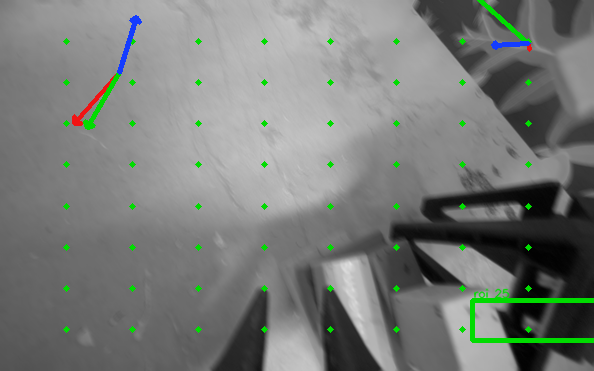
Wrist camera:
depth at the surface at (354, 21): 26.9cm
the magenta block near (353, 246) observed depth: 12.8cm
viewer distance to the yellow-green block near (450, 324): 8.1cm
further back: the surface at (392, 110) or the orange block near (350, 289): the surface at (392, 110)
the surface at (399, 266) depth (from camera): 11.6cm
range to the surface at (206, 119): 15.9cm
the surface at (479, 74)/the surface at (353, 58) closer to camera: the surface at (353, 58)
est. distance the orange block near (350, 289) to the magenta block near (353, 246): 2.9cm
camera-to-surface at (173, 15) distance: 18.3cm
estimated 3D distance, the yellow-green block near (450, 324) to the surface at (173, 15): 27.3cm
